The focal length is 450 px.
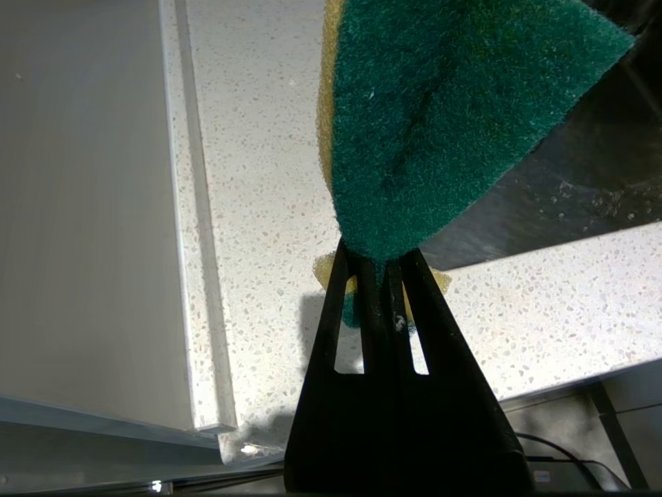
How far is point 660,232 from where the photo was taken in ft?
1.18

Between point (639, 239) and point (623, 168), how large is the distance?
0.36 metres

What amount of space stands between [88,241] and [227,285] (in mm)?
159

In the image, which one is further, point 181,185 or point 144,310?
point 181,185

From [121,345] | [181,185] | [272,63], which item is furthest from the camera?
[272,63]

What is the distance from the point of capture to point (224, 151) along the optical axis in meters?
0.41

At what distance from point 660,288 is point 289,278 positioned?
28.3cm

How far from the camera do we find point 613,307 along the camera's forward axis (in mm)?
324

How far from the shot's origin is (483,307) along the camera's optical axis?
0.33m

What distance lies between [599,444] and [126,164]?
1171 mm

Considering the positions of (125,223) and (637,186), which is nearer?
(125,223)

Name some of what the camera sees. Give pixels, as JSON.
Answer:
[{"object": "green-and-yellow sponge", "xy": [443, 117]}]

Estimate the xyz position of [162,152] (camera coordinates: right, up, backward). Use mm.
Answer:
(-128, 73, -345)

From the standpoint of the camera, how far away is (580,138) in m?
0.68

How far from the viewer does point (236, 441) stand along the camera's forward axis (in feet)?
1.00

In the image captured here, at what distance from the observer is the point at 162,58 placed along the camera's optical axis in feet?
1.35

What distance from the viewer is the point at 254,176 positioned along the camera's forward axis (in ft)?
1.32

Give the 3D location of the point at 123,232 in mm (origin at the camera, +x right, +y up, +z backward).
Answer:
(-110, 8, -241)
